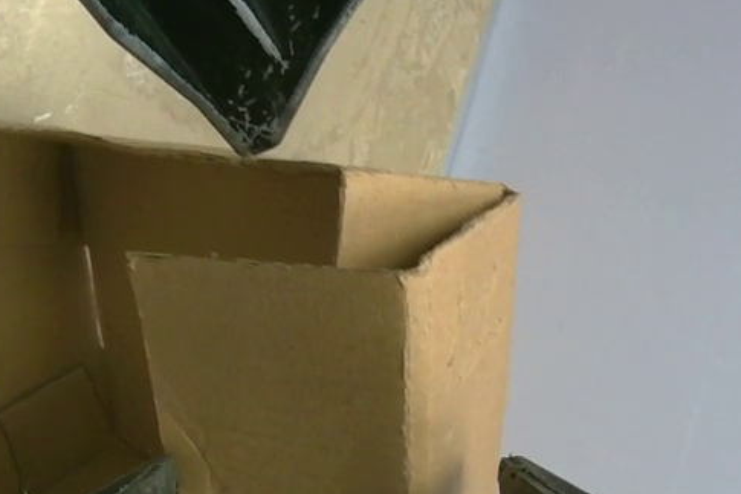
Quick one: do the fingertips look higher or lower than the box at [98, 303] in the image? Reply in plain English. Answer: In the image, the fingertips appear lower than the box at [98, 303].
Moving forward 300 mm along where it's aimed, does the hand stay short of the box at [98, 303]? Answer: no
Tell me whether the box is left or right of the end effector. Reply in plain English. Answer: The box? left.
